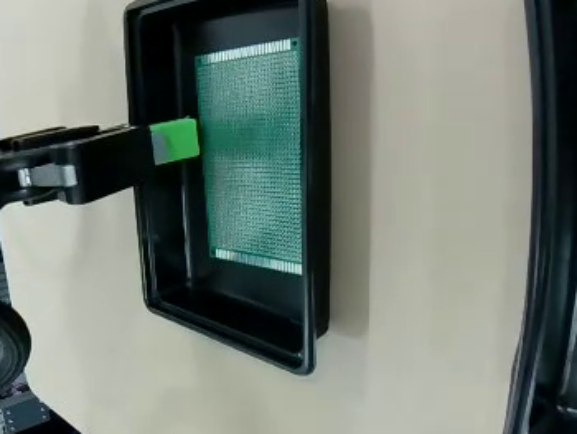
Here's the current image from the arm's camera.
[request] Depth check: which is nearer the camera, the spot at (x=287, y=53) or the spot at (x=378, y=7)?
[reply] the spot at (x=378, y=7)
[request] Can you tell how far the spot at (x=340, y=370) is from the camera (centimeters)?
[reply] 30.0 cm
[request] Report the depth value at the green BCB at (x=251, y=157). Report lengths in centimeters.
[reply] 31.8 cm
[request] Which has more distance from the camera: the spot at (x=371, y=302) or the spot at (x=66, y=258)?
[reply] the spot at (x=66, y=258)
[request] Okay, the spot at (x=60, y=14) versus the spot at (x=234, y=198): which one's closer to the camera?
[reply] the spot at (x=234, y=198)
